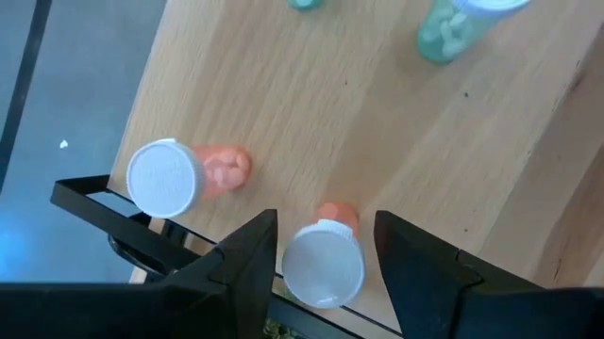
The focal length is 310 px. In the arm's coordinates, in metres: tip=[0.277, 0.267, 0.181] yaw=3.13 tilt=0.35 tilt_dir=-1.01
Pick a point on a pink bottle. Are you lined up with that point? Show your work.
Pink bottle: at (321, 259)
Going straight down, the gripper lands at: (332, 225)
Offset right in the image: about -0.002 m
Offset up in the image: about -0.007 m
Image right, in the arm's axes = (cos(yaw), sin(yaw)) = (cos(3.13), sin(3.13)) = (-1.000, 0.012)
Image up, in the arm's axes = (-sin(yaw), cos(yaw)) = (-0.012, -1.000)
Move = offset right * image right + offset up * image up = -0.002 * (-1.000, 0.012) + (-0.007) * (-0.012, -1.000) = (0.002, 0.007) m
Target = tip + move = (0.277, 0.267) + (0.002, 0.007) = (0.279, 0.274) m
Length of the move = sqrt(0.002^2 + 0.007^2) = 0.007 m
Lined up (within 0.02 m)? 0.007 < 0.02, so yes
